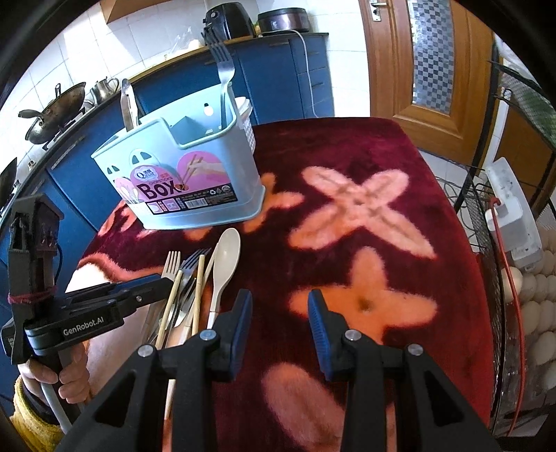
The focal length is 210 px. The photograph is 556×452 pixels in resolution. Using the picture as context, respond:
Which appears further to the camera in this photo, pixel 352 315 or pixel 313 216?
pixel 313 216

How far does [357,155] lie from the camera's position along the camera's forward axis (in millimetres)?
270

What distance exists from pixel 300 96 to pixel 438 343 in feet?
4.323

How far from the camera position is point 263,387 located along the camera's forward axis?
122 mm

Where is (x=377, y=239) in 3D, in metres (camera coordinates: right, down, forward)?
(0.090, -0.001, 0.180)

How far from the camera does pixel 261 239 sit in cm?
21.0

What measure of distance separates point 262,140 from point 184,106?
7.38 inches

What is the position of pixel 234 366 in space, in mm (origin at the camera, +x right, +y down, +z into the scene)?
(-17, 47, 68)

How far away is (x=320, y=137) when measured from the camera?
0.322 meters

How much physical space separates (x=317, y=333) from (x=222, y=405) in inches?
3.97

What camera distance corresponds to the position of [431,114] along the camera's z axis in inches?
34.76

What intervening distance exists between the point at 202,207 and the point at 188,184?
0.116 feet

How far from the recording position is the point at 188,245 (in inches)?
8.84

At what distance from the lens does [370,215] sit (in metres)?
0.201

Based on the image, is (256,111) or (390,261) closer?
(390,261)

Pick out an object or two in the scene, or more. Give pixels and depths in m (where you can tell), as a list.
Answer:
- black wire rack [486, 243]
- metal fork [224, 69]: 0.148 m
- white power strip [514, 216]
- wooden door [417, 69]

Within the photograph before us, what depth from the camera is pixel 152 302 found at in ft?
0.516

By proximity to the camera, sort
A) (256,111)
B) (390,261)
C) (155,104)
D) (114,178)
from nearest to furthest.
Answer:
1. (390,261)
2. (114,178)
3. (155,104)
4. (256,111)
